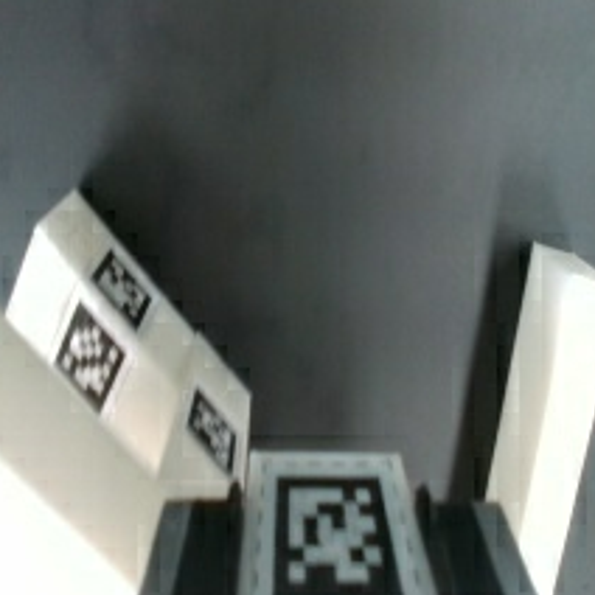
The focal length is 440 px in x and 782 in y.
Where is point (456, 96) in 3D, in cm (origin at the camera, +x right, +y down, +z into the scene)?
(6.7, -4.8, 18.8)

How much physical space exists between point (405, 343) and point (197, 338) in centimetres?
9.5

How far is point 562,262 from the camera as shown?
188 mm

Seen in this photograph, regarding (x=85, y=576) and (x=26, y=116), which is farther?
(x=26, y=116)

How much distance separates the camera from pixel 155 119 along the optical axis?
0.602 ft

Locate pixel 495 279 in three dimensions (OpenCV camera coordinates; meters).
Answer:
(0.090, -0.005, 0.203)

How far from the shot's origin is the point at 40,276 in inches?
6.29

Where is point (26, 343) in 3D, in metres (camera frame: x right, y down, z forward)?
(-0.074, 0.007, 0.122)

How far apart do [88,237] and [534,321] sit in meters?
0.190

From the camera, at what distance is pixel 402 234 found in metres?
0.197

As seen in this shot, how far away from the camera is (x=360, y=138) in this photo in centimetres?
18.9

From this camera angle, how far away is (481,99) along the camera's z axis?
18.8 cm

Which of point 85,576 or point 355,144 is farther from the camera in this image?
point 355,144

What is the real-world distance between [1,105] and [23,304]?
5.3 cm

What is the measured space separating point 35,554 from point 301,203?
12.3 cm

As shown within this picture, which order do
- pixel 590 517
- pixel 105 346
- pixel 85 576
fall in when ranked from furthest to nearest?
pixel 590 517 > pixel 105 346 > pixel 85 576

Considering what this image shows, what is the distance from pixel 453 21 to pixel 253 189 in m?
0.091

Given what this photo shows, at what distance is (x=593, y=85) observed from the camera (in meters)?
0.189

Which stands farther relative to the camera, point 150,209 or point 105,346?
point 150,209

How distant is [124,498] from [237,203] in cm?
9.1

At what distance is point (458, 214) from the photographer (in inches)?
7.74

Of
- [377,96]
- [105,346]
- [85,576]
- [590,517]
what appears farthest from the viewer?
[590,517]

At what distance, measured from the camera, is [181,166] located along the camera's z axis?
187 mm
